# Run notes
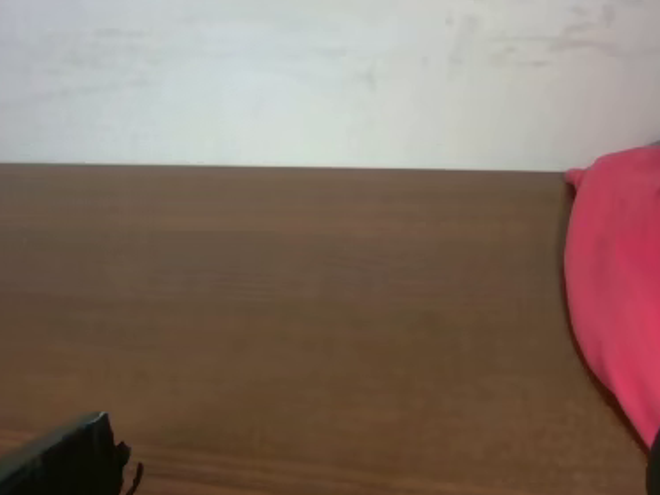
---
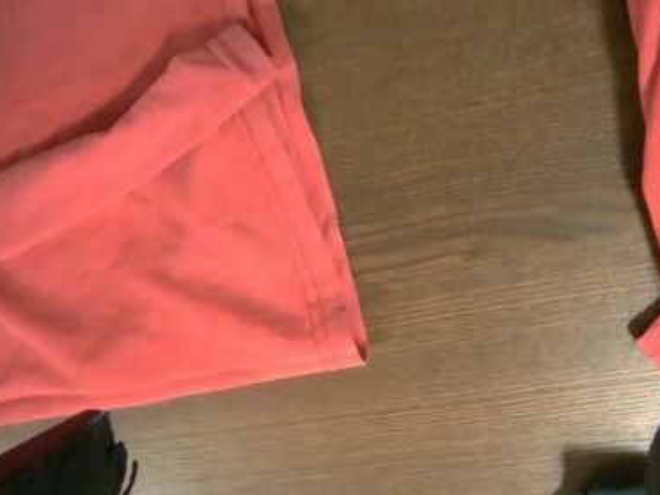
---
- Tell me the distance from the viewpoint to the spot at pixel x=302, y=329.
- The z-distance from the camera to the spot at pixel x=302, y=329 is 11.3 in.
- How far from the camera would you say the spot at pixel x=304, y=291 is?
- The depth of the spot at pixel x=304, y=291 is 11.4 in.
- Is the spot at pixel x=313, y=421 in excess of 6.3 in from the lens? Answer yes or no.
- Yes.
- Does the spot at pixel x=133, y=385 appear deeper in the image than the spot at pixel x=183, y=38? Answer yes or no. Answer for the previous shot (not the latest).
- No.
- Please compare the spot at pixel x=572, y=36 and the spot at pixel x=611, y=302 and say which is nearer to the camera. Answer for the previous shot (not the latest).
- In the depth comparison of the spot at pixel x=572, y=36 and the spot at pixel x=611, y=302, the closer one is the spot at pixel x=611, y=302.
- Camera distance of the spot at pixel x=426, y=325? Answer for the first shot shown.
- The depth of the spot at pixel x=426, y=325 is 15.4 in.
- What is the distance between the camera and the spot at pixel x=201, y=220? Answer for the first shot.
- The spot at pixel x=201, y=220 has a depth from the camera of 21.6 in.
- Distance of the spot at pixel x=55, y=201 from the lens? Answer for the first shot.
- The distance between the camera and the spot at pixel x=55, y=201 comes out to 24.0 in.
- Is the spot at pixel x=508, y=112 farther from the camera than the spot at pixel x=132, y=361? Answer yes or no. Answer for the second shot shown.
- No.
